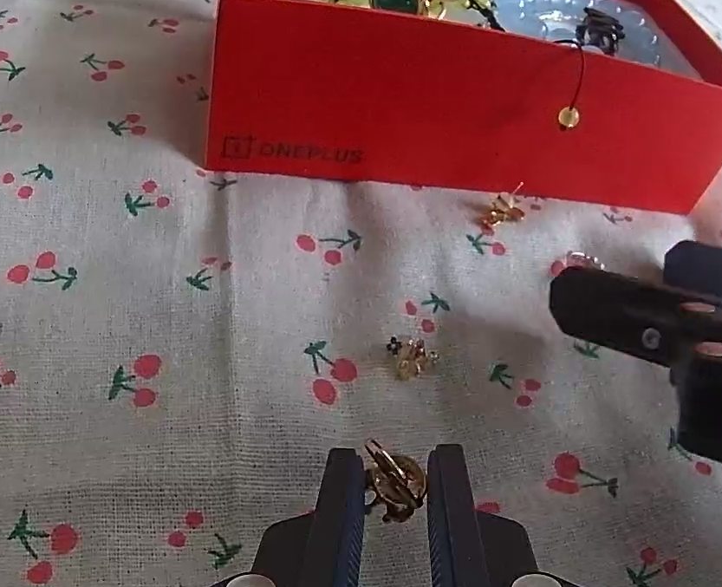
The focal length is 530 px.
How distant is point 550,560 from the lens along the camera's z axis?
0.413ft

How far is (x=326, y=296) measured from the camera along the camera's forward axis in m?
0.16

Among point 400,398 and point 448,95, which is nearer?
point 400,398

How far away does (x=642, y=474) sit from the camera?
0.14m

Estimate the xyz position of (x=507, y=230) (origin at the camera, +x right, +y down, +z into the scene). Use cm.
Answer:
(4.5, -2.0, 19.4)

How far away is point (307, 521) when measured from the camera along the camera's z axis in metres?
0.10

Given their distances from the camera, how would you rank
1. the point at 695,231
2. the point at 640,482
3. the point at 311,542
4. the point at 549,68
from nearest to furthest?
the point at 311,542 → the point at 640,482 → the point at 549,68 → the point at 695,231

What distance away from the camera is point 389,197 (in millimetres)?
194

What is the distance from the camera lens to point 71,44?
0.20m

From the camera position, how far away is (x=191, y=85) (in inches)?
7.90

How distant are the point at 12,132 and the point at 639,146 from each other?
0.654 feet

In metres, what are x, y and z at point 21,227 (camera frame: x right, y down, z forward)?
(-0.091, -0.017, 0.152)

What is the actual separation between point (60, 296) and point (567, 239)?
15.2 cm

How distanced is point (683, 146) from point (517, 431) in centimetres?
12.0

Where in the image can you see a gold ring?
(393, 488)

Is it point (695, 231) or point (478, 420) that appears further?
point (695, 231)

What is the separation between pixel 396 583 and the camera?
0.12 m

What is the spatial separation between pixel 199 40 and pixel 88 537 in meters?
0.18
